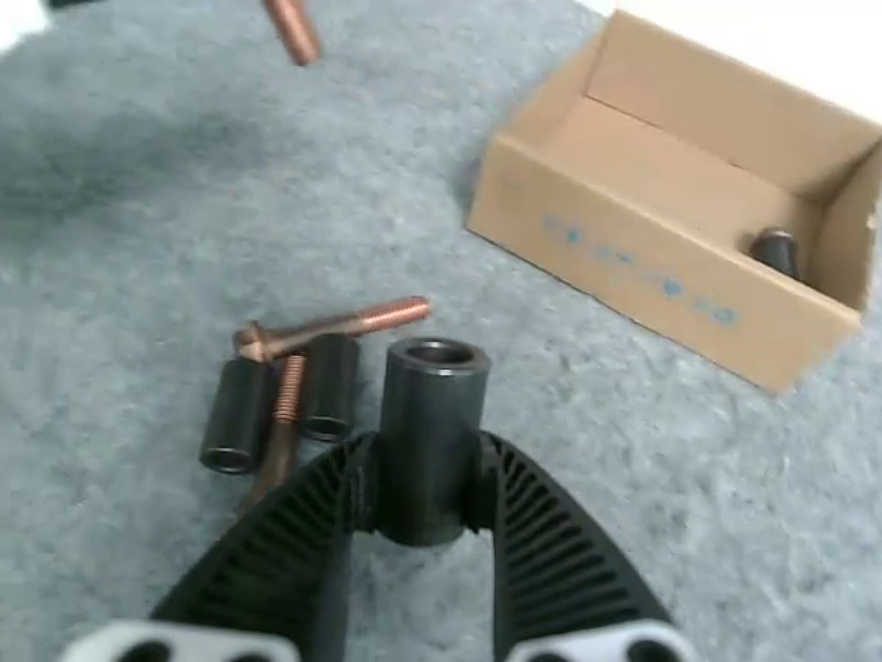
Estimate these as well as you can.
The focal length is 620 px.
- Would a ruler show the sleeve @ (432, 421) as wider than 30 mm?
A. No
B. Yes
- A.
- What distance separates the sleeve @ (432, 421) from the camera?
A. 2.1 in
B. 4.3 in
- B.
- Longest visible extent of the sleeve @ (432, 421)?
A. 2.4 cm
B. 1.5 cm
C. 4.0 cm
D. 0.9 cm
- C.
